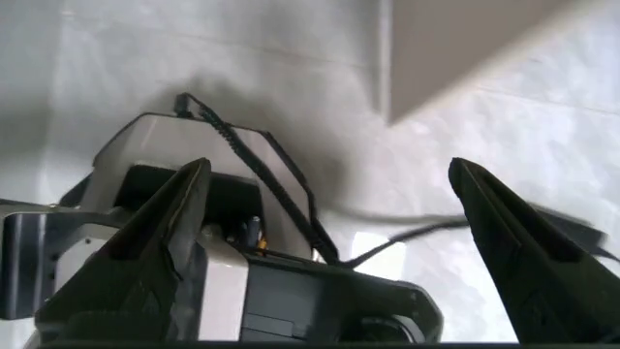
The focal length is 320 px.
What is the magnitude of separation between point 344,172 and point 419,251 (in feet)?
0.918

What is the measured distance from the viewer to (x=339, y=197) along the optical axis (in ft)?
2.696

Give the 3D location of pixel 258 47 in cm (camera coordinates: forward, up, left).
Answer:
(82.7, 32.8, 13.3)

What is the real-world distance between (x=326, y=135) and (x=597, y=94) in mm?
653

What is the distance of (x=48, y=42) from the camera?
32.89 inches

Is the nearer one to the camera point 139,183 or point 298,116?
point 139,183

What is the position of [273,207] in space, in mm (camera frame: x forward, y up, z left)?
(569, -62, 63)

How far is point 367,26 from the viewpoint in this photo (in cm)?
80.0

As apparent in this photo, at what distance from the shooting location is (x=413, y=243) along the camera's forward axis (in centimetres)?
80.9

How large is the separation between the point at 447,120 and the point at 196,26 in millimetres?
697

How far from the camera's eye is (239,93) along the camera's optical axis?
2.737 feet

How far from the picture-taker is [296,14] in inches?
32.11

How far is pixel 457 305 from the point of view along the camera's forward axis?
81.2 cm

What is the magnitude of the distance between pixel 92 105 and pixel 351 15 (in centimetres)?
74.5

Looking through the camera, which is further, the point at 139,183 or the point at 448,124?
the point at 448,124

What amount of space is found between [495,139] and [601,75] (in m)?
0.282

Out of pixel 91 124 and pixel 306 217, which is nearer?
pixel 306 217

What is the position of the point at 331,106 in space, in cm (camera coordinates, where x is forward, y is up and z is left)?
(81.3, 17.2, -5.8)

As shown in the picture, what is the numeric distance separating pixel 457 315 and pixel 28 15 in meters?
1.317

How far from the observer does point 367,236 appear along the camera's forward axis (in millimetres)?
820

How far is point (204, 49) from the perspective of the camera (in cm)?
84.0
